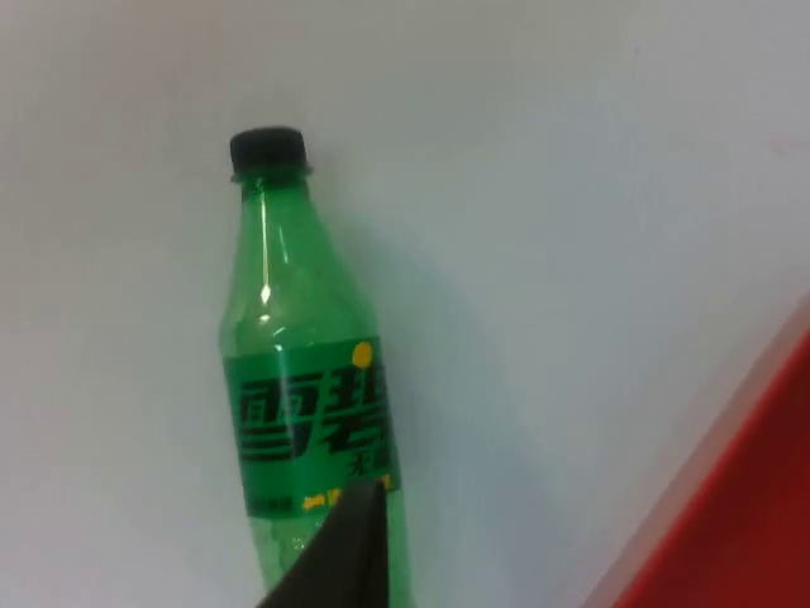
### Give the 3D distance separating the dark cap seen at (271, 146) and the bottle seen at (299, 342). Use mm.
The distance is about 74 millimeters.

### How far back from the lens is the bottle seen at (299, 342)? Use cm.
That's 27.6 centimeters.

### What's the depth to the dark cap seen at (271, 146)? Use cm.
About 28.8 centimeters from the camera.

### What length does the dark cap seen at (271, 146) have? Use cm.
around 2.8 centimeters

